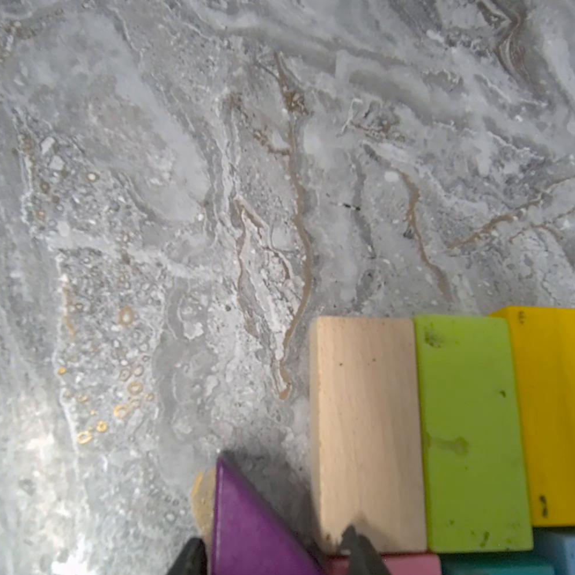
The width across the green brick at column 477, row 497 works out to three centimetres.
